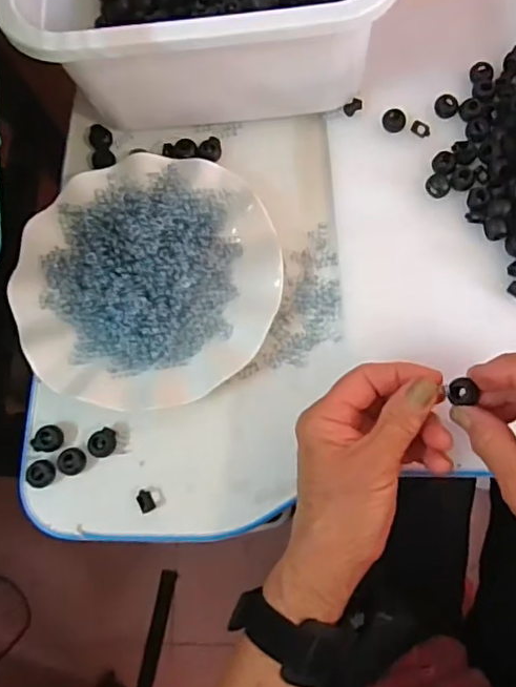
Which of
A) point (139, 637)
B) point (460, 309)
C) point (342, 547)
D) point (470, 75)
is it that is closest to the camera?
point (342, 547)

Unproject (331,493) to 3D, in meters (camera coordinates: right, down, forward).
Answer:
(0.040, 0.080, 0.324)

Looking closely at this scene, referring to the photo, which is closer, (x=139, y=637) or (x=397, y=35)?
(x=397, y=35)

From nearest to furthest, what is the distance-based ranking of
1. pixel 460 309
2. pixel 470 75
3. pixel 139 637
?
pixel 460 309, pixel 470 75, pixel 139 637

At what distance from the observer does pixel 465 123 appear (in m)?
0.438

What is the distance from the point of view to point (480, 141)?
0.427 metres

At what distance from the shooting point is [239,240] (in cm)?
42.9

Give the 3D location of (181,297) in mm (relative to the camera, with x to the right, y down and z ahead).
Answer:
(-52, -32, 416)

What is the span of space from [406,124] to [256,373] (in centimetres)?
22.2

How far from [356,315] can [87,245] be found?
0.196m

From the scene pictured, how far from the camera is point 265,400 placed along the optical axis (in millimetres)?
413

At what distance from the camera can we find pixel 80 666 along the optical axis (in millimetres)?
1007

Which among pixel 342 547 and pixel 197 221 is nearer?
pixel 342 547

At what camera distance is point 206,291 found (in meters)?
0.423

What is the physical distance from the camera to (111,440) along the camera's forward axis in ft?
1.355

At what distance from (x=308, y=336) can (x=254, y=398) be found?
58 millimetres

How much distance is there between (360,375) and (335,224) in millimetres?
135

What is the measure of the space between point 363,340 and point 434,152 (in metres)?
0.155

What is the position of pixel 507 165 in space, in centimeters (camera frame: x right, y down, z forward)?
(18.1, -13.0, 41.4)

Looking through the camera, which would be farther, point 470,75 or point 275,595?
point 470,75

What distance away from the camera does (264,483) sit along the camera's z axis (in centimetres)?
40.1

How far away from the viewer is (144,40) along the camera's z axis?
0.345 meters

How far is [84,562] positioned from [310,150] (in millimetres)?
839
